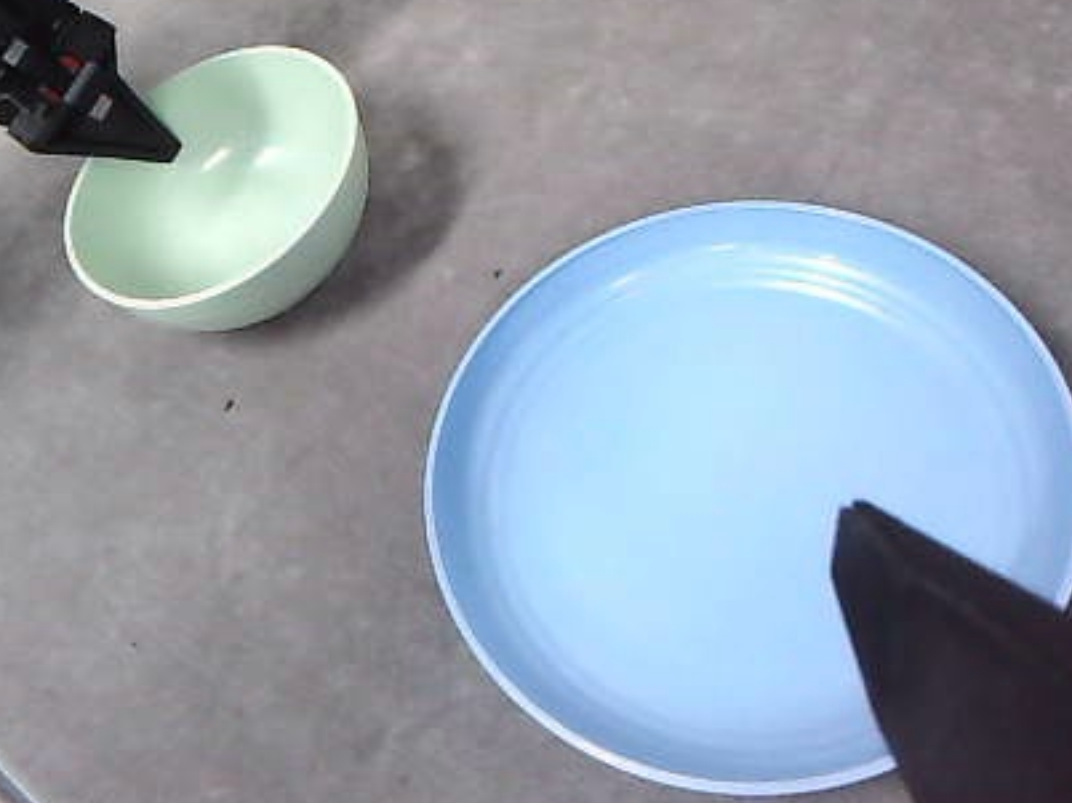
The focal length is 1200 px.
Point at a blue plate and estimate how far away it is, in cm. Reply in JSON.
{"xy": [670, 412], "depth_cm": 41.4}
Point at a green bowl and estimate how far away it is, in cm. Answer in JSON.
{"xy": [214, 238], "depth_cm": 53.5}
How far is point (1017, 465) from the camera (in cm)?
36.3
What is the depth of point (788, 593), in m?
0.369
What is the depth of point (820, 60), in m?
0.487
